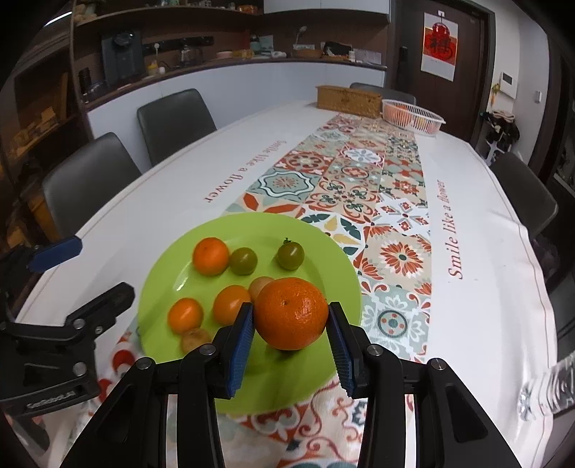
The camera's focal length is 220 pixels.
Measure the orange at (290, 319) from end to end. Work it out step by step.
Real size ≈ 3.8 cm
Endpoints: (290, 277), (290, 350)
Size in the image = 350 - 277 = 73 px
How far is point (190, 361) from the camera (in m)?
0.07
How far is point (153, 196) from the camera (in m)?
0.35
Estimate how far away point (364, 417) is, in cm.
13.4
